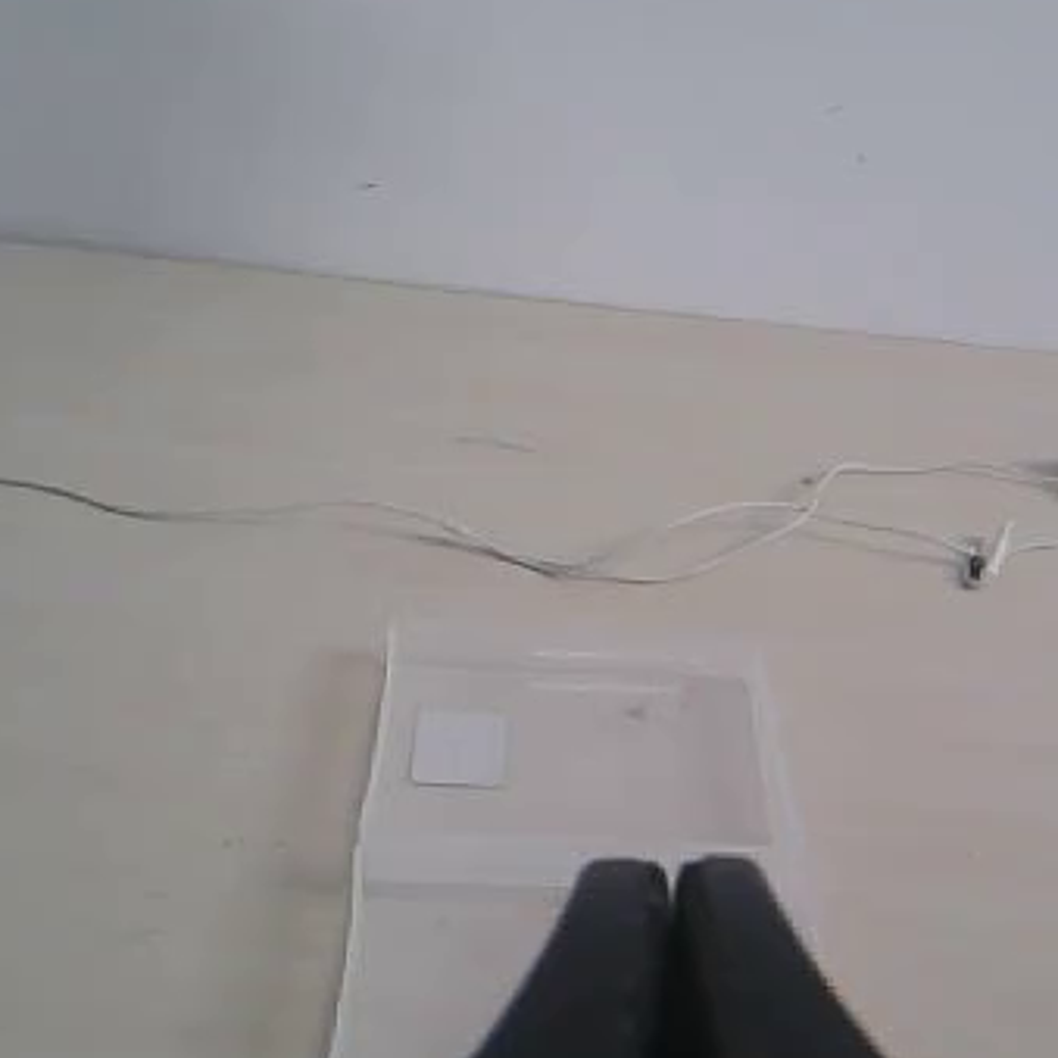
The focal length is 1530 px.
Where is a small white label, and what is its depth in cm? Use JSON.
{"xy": [463, 744], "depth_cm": 43.1}
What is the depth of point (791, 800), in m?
0.429
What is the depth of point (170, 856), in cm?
38.5
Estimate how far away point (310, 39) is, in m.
0.624
